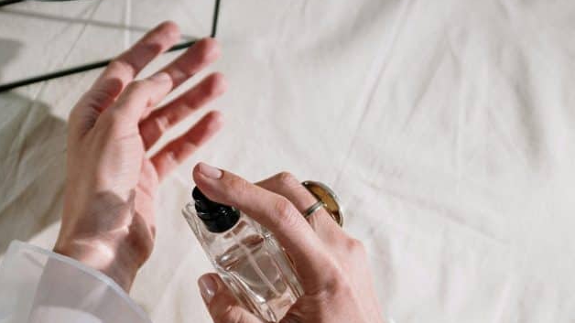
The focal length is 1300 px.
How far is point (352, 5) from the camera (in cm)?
94.4
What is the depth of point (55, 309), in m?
0.73
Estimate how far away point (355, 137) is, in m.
0.89
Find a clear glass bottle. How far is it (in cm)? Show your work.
Pixel: (244, 257)
Endpoints: (192, 189), (288, 307)
Apparent size = √((288 − 192)² + (307 − 189)²) = 152 px
Real size ≈ 8.9 cm
Depth = focal length × real size / apparent size = 1300 × 8.9 / 152 = 76.1 cm
